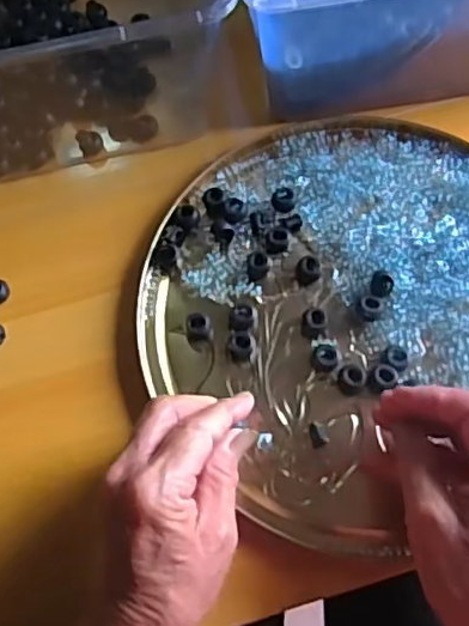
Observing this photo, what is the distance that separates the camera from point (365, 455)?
42.1 cm

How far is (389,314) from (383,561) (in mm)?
148

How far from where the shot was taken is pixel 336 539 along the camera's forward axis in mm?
411

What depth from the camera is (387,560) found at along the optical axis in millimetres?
404

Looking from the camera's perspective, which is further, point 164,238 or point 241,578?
point 164,238

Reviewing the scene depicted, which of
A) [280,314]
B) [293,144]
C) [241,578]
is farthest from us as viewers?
[293,144]

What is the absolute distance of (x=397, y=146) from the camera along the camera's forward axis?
49.3 cm

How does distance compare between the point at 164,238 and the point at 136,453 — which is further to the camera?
the point at 164,238

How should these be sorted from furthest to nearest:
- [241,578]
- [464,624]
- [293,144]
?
[293,144], [241,578], [464,624]

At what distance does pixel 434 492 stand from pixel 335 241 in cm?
18.5

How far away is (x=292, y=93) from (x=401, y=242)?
13.5cm

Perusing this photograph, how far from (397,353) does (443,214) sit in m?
0.107

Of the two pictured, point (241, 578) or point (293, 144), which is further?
point (293, 144)

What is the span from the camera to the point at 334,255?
0.463m

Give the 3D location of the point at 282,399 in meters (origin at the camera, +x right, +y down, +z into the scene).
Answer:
(0.030, 0.053, 0.434)

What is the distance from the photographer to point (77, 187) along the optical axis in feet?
1.632

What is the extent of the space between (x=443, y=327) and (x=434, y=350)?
16 mm

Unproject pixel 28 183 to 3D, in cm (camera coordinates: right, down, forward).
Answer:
(-15.3, -9.7, 49.3)

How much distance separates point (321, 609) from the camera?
0.497 m

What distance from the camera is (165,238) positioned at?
469mm

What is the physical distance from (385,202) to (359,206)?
0.019 m

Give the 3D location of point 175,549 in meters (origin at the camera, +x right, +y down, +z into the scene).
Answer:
(-0.028, 0.111, 0.331)

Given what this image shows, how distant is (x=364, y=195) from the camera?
475 mm
